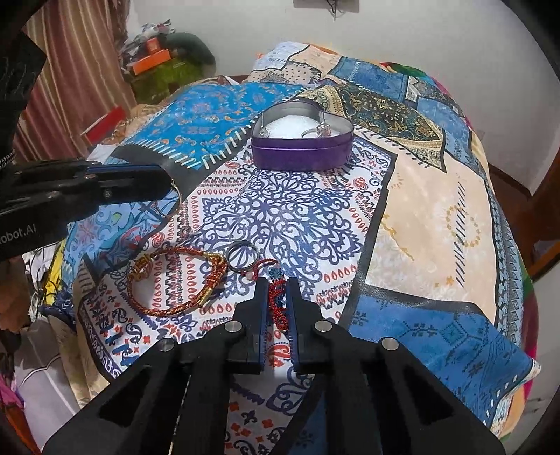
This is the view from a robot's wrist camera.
The range from the camera to the point at column 245, row 203 is 0.156 m.
The point at column 270, row 372 has a depth from the camera of 0.088 m.
The estimated depth of the point at column 163, row 131 from the camera is 0.235 m.
In the comparison between the point at column 266, row 126 and the point at column 331, row 336, the closer to the camera is the point at column 331, row 336.
Depth comparison of the point at column 191, row 74 and the point at column 174, row 92: the farther is the point at column 191, row 74.
The actual distance between the point at column 174, row 92 and the point at column 245, row 203 is close to 1.263 m.
The estimated distance from the point at column 191, row 74 to the point at column 331, row 336 is 1.871 m.
